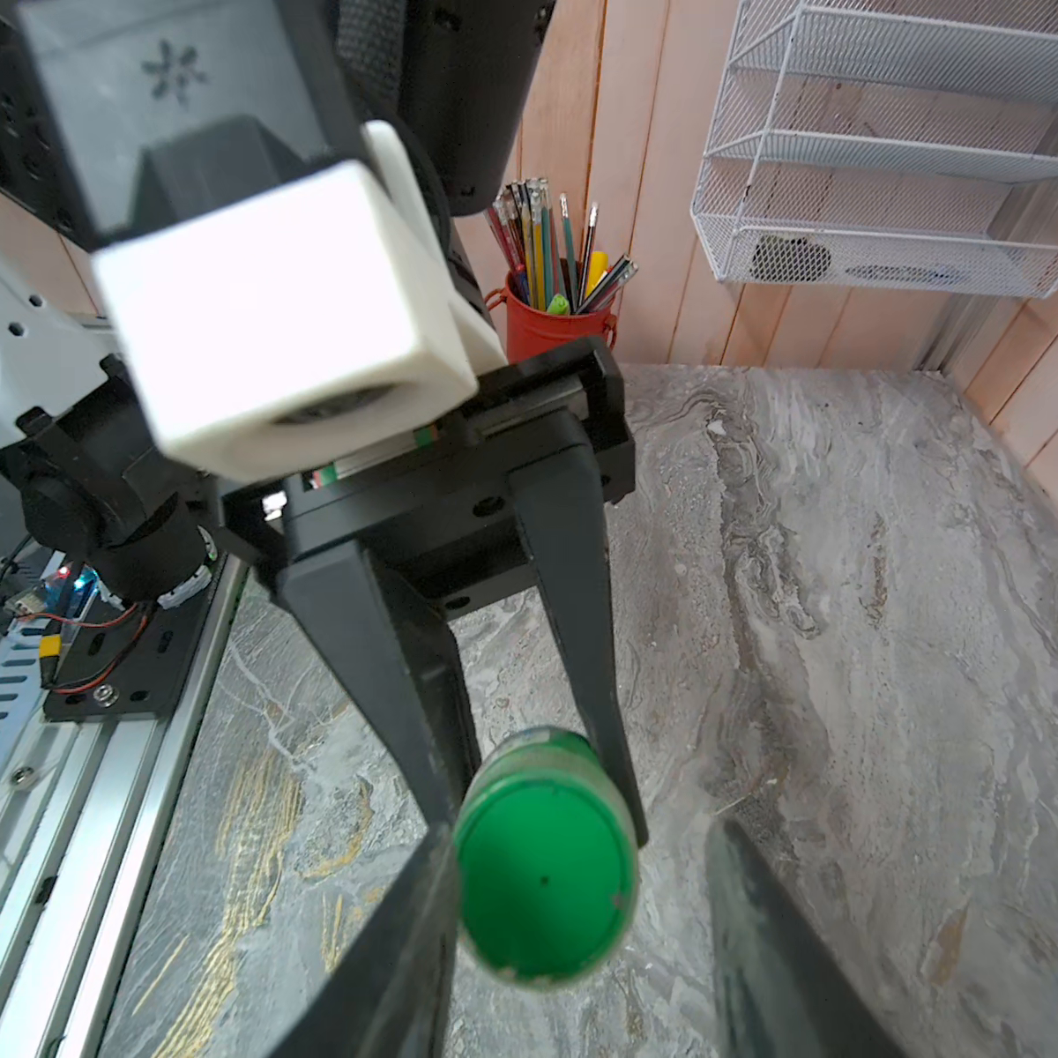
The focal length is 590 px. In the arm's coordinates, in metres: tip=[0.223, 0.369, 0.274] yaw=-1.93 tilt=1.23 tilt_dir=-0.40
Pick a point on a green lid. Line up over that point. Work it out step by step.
Green lid: pixel (544, 883)
Going straight down, the gripper lands at: (594, 858)
Gap right in the image ≈ -0.007 m
Gap up in the image ≈ -0.003 m
Image right, in the arm's axes = (cos(yaw), sin(yaw)) = (cos(-1.93), sin(-1.93)) = (-0.352, -0.936)
Image up, in the arm's axes = (-sin(yaw), cos(yaw)) = (0.936, -0.352)
Move = gap right × image right + gap up × image up = -0.007 × (-0.352, -0.936) + (-0.003) × (0.936, -0.352) = (0.000, 0.008) m
Goal = tip + move = (0.223, 0.369) + (0.000, 0.008) = (0.223, 0.377) m
Length of the move = √(0.000² + 0.008²) = 0.008 m
Lined up before moving (within 0.02 m)? 0.008 < 0.02, so yes
